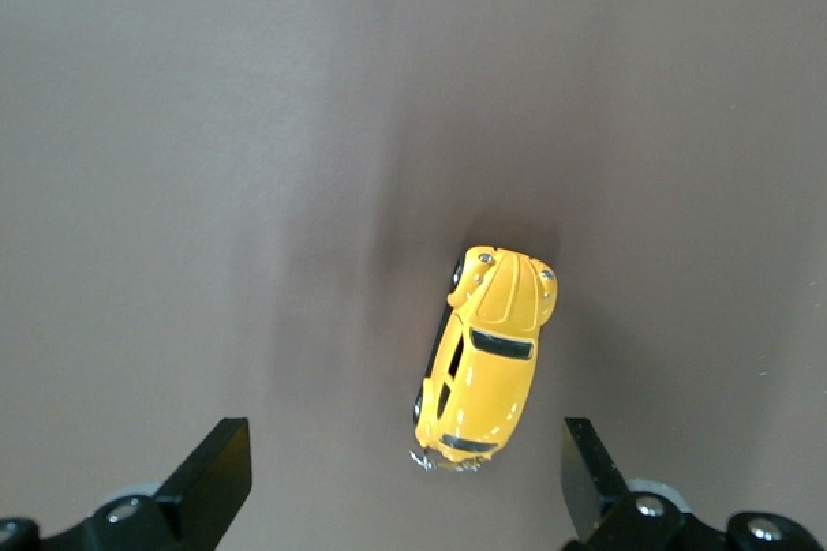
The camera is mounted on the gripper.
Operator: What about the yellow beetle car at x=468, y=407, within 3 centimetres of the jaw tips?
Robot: nope
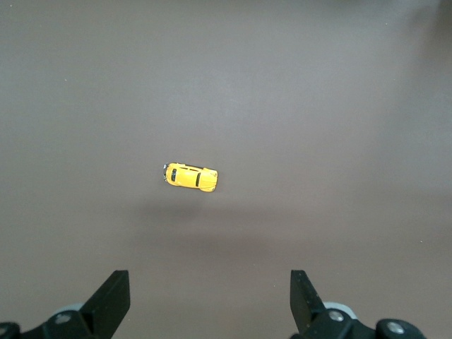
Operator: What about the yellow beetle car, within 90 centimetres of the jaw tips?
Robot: yep
